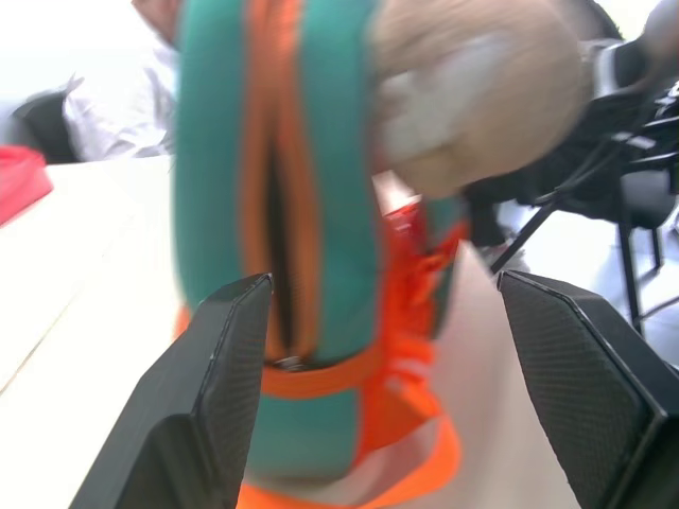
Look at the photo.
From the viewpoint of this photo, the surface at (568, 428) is 7 centimeters away.
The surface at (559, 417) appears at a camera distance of 8 centimeters.
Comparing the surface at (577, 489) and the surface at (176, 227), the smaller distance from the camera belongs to the surface at (577, 489).
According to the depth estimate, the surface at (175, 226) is 13 centimeters from the camera.
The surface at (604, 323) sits 7 centimeters from the camera.
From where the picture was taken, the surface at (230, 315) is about 8 centimeters away.
